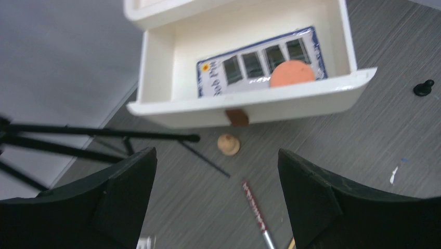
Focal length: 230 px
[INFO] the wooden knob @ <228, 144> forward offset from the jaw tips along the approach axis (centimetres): 15.4
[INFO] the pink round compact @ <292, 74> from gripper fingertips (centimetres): 17.2
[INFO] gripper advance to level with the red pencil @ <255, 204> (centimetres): 6.6
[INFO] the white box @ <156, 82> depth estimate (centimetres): 30.8
